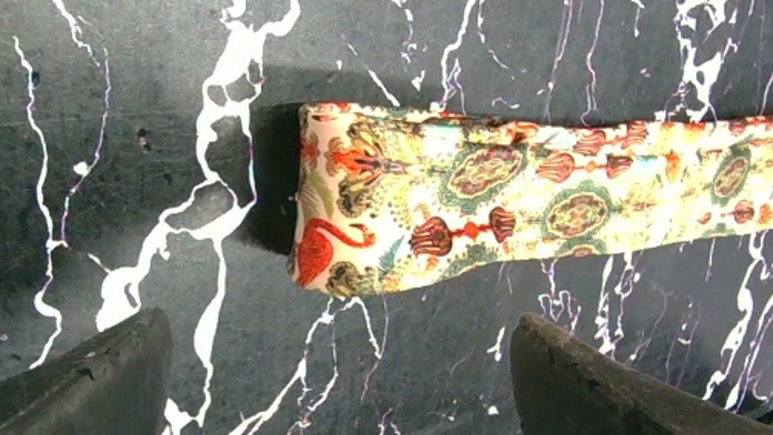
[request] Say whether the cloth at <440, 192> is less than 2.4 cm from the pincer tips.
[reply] no
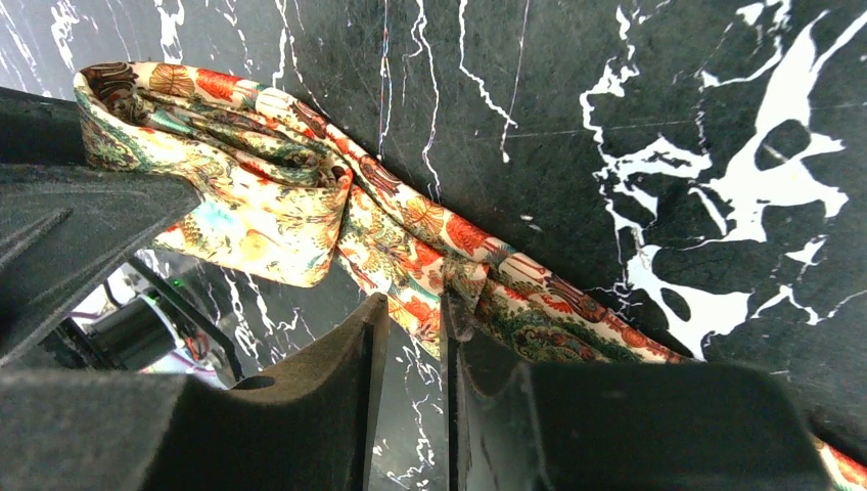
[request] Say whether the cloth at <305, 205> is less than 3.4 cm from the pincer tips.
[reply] no
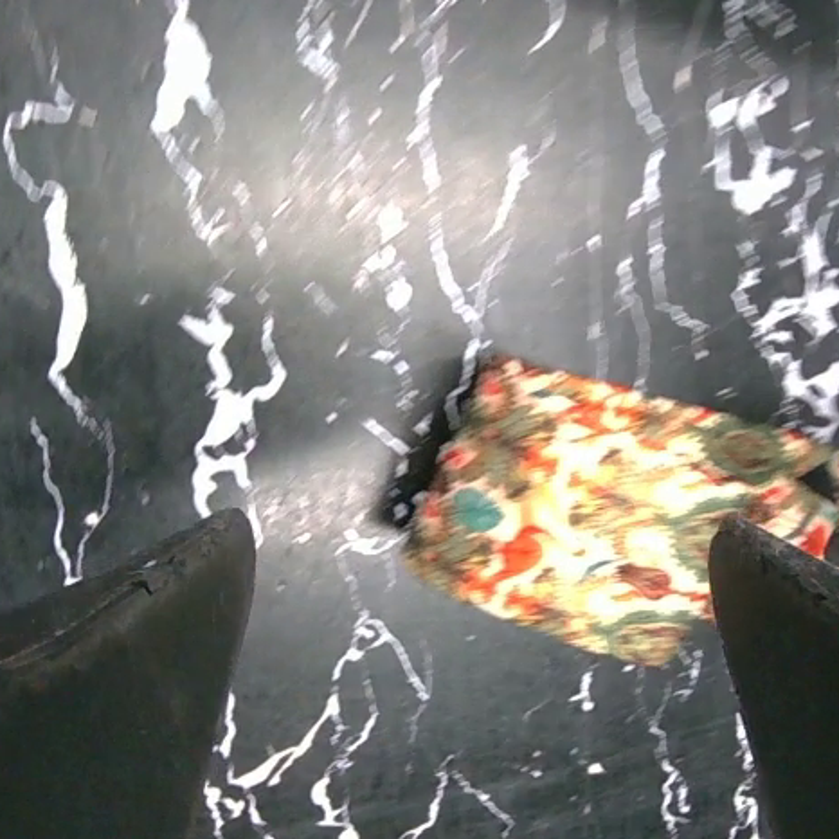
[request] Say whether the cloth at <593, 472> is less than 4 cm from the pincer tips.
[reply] no
